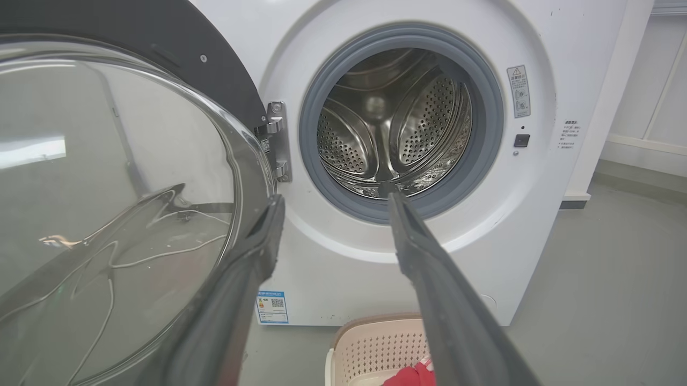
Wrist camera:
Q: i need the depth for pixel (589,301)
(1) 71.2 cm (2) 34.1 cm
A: 1
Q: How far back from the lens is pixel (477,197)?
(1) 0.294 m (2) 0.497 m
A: 2
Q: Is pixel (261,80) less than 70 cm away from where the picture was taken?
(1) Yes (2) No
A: 1
